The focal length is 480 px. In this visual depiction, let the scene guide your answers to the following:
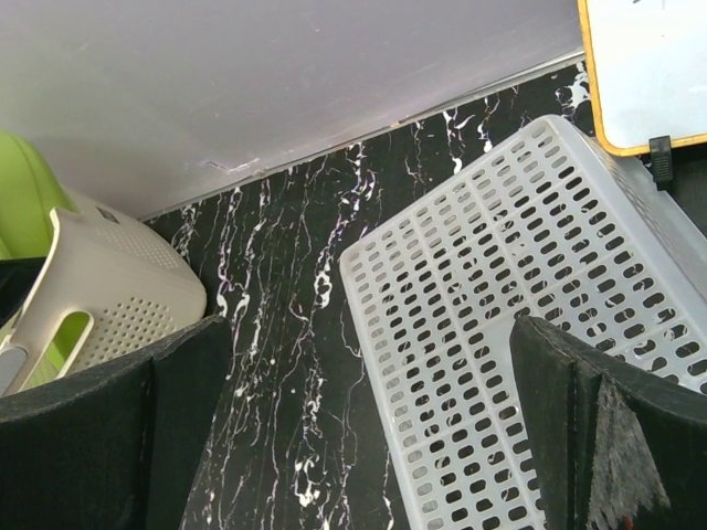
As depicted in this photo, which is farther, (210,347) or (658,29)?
(658,29)

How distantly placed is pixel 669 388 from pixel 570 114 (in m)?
0.382

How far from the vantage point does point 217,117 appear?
24.15 inches

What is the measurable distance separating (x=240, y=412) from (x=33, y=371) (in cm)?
22.4

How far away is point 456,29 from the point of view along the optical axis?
0.444 meters

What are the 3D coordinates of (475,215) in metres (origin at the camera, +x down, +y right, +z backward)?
(-0.033, 0.081, -0.313)

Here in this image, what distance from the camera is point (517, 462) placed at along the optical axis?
0.244 m

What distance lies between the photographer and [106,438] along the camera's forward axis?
8.6 centimetres

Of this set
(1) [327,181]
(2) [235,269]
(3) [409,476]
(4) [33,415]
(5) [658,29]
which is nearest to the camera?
(4) [33,415]

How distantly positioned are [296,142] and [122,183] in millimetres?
334

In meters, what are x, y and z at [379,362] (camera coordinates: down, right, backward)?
(0.065, 0.018, -0.320)

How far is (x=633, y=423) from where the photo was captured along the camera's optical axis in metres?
0.073

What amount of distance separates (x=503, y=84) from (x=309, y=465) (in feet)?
1.361

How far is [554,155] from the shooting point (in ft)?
0.965

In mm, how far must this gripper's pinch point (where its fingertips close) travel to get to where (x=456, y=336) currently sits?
156

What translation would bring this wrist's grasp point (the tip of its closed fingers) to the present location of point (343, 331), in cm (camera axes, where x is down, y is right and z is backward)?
(4.8, -1.5, -33.4)

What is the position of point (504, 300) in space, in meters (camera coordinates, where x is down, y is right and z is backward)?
(0.021, 0.090, -0.279)

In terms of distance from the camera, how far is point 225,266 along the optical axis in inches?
25.46

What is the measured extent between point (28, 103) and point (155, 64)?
215 mm

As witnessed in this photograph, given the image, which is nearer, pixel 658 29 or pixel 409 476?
pixel 409 476

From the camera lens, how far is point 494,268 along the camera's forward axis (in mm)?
290

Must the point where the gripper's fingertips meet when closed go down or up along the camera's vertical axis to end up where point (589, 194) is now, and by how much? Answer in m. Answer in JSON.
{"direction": "up", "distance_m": 0.059}

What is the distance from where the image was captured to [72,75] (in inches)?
23.04

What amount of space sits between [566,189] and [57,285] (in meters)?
0.496

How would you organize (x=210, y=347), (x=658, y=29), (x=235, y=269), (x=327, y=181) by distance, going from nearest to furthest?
1. (x=210, y=347)
2. (x=658, y=29)
3. (x=327, y=181)
4. (x=235, y=269)

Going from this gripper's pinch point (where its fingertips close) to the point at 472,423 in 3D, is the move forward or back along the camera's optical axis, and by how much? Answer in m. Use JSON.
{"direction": "forward", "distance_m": 0.117}

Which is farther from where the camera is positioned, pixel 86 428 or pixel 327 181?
pixel 327 181
